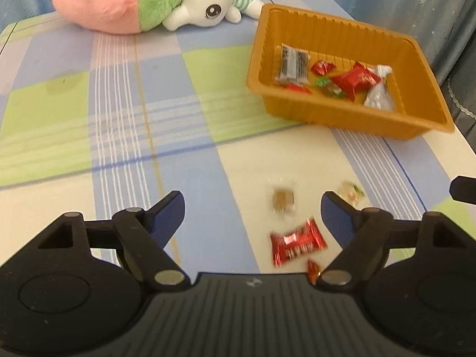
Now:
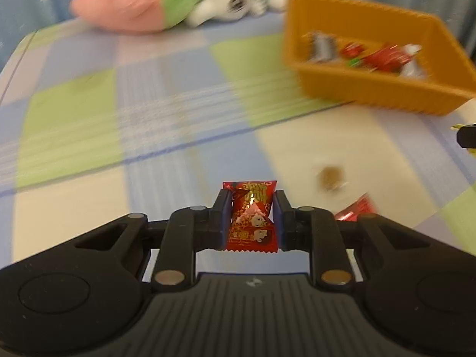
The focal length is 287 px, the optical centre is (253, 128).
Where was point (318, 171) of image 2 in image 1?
[271, 191]
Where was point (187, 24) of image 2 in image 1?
[164, 27]
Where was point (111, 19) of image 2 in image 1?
[89, 20]
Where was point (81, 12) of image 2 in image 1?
[62, 8]
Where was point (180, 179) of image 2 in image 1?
[142, 190]
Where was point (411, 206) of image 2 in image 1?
hidden
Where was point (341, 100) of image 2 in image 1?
[303, 121]
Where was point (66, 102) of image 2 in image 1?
[42, 103]
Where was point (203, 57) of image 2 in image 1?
[174, 65]
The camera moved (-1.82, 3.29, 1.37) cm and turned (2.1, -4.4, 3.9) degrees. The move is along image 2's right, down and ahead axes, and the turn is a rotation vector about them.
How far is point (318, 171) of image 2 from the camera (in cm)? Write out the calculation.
Same point in image 1: (271, 191)
Lens distortion: small
Corrected for the turn = (271, 191) rotated by (-2.1, 4.4, -3.9) degrees = (298, 201)
Disparity in y = 201 - 171 = 30 px
Pixels from centre = 201 - 128 = 73 px
Depth = (focal length * move down - pixels from centre * move ahead) / disparity = (287 * 3.29 - 73 * 1.37) / 30 = (944.23 - 100.01) / 30 = 844.22 / 30 = 28.1 cm
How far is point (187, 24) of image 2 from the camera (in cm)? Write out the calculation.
Same point in image 1: (164, 27)
Lens distortion: too large to triangulate
Estimated depth ≈ 46.8 cm
